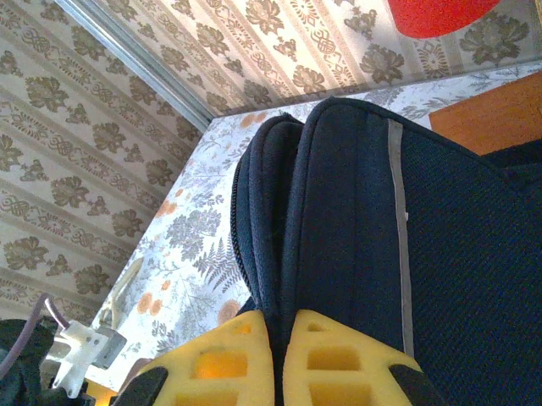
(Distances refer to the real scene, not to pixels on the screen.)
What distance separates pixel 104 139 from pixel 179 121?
0.186 metres

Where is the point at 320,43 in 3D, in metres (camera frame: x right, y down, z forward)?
(0.072, -0.244, 0.504)

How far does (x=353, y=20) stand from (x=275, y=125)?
1.285ft

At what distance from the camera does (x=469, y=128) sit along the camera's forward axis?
348mm

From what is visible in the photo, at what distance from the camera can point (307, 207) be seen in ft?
0.387

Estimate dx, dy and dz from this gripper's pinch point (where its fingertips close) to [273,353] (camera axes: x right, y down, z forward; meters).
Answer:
(-0.001, 0.000, -0.014)

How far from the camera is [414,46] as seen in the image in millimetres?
437

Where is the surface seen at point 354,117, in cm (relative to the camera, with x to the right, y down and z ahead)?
(4.0, -4.2, 16.3)

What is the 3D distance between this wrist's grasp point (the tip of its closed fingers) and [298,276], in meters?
0.017

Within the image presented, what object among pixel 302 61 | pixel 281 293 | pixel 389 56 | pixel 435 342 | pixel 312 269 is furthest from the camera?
pixel 302 61

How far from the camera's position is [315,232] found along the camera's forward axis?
0.386 ft

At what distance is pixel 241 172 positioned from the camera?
11.6 centimetres

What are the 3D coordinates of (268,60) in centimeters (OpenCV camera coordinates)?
(-0.8, -25.4, 58.9)

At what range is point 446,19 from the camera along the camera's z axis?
240mm

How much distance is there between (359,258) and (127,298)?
601 millimetres

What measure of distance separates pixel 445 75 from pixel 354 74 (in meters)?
0.135

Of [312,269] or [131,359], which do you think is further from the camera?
[131,359]

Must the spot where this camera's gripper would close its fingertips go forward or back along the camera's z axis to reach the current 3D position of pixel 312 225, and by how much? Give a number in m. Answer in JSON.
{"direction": "forward", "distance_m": 0.024}

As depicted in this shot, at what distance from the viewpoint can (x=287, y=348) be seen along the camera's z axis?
0.070 meters

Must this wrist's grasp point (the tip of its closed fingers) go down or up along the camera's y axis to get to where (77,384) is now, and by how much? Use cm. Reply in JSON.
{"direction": "down", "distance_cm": 17.1}

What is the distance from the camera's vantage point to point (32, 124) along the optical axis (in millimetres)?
622

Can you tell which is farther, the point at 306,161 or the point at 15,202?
the point at 15,202

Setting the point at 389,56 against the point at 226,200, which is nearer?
the point at 389,56

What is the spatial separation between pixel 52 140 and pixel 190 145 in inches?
12.10

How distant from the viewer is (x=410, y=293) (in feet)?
0.462

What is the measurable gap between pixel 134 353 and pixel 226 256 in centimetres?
21.8

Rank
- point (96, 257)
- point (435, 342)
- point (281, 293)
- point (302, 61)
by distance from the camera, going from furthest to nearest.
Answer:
point (96, 257), point (302, 61), point (435, 342), point (281, 293)
